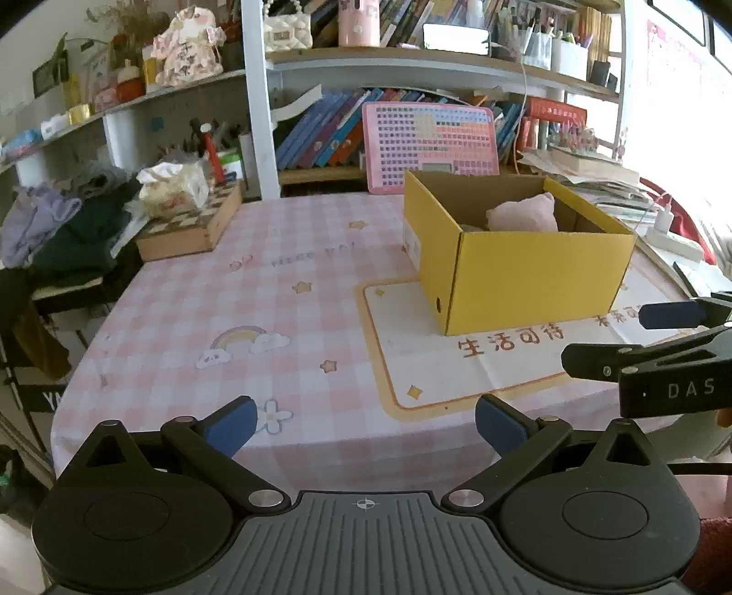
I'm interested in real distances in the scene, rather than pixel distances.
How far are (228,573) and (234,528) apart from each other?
12 millimetres

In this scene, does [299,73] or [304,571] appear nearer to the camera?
[304,571]

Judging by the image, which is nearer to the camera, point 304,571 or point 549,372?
point 304,571

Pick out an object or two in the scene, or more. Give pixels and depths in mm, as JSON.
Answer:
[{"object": "tissue pack", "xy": [183, 220], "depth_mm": 527}]

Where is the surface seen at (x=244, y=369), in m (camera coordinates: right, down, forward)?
(-0.122, 0.053, 0.322)

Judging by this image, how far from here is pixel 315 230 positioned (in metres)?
0.57

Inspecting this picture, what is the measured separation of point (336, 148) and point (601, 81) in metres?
0.74

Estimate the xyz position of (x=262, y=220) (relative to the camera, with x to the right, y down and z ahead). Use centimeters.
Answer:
(-20.2, -18.3, 61.9)

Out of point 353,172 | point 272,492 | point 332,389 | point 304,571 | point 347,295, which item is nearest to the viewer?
point 304,571

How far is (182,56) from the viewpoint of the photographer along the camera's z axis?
0.47 meters

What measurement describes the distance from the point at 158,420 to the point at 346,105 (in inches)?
28.86

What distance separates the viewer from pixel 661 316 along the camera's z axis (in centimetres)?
16.9

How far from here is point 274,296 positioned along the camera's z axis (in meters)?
0.42

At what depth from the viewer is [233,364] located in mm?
327

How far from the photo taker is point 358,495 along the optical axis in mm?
62

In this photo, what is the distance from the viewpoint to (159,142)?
81.2 cm

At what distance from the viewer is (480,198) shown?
0.48 metres

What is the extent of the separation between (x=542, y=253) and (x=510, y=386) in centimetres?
13.3
